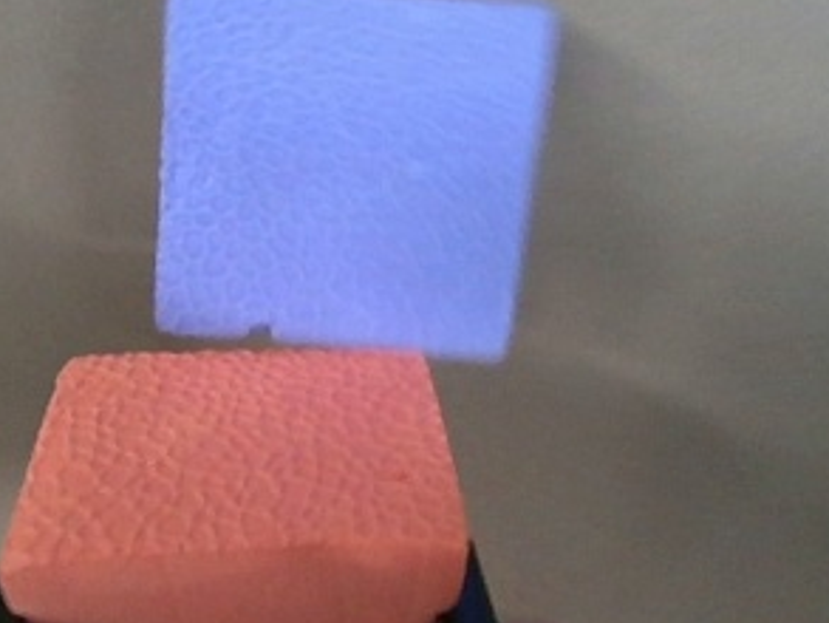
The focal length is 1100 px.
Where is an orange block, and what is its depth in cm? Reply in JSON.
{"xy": [233, 559], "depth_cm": 12.8}
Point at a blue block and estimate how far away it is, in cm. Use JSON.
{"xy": [352, 126], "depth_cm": 17.4}
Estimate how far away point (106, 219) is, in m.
0.24
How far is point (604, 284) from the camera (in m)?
0.24
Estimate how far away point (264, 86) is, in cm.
17.3
